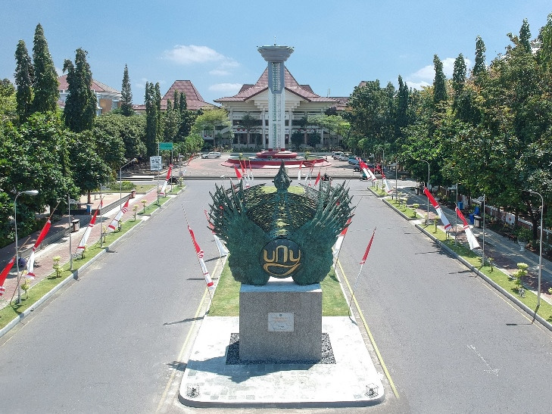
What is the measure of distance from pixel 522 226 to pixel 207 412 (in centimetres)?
2627

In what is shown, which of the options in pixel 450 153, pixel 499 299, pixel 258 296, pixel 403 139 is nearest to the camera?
pixel 258 296

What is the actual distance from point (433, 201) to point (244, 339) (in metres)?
16.3

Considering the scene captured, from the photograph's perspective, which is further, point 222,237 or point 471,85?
point 471,85

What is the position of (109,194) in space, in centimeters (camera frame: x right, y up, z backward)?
(-1574, 122, -5159)

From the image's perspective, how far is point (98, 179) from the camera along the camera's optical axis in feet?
123

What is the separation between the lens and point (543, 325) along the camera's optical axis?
62.6ft

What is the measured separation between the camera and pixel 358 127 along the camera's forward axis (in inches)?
3059

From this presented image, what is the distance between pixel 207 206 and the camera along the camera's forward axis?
4497 cm

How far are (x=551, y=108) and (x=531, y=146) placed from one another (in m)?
2.48

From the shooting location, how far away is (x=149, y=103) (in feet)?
221

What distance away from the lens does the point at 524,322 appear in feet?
63.7

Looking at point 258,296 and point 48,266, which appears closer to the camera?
point 258,296

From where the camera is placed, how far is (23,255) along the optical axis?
28.9m

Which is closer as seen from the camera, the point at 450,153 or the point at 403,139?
the point at 450,153

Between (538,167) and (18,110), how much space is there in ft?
110

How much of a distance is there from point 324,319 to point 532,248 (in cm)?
1625

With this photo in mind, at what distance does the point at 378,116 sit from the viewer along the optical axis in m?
72.8

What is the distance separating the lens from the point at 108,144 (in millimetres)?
46188

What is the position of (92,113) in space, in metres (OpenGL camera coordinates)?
(-14.13, 7.15, -41.94)

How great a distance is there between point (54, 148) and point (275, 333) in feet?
67.3

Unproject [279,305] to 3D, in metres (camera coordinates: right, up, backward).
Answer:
(0.09, -2.95, -16.38)

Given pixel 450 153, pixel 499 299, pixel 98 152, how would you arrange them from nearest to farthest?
1. pixel 499 299
2. pixel 450 153
3. pixel 98 152
